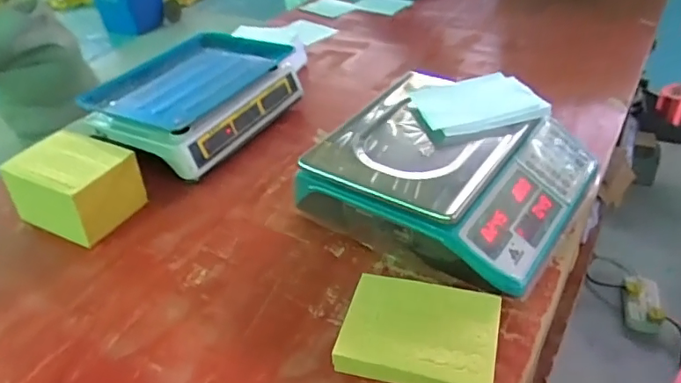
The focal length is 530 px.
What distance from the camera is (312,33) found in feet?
4.14

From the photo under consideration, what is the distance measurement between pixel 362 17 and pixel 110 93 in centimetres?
75.0

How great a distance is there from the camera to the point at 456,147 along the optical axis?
2.251 feet

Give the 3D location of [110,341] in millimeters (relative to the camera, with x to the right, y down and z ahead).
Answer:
(-268, 175, 612)

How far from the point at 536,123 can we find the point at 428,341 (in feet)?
1.14

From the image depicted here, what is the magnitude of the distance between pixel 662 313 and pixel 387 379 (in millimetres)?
1365

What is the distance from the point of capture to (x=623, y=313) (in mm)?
1616

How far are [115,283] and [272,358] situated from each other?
0.25 meters

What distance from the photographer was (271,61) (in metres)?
0.95

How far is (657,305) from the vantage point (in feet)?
5.17

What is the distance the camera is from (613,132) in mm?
900

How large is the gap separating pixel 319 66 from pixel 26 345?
76.8 cm

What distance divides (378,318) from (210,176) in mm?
396

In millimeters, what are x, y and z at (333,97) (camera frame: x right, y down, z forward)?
(-15, -188, 1044)

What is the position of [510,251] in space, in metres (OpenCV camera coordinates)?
(0.194, 0.069, 0.600)

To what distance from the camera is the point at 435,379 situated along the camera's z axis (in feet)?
1.69

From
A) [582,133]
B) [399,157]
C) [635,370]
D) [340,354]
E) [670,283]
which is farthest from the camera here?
[670,283]

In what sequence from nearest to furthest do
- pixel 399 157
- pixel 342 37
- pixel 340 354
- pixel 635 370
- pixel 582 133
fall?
pixel 340 354, pixel 399 157, pixel 582 133, pixel 342 37, pixel 635 370

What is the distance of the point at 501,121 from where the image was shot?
0.71 m

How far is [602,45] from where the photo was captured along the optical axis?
1267 millimetres

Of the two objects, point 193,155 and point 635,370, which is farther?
point 635,370

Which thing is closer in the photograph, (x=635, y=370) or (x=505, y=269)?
(x=505, y=269)

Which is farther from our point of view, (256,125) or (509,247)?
(256,125)
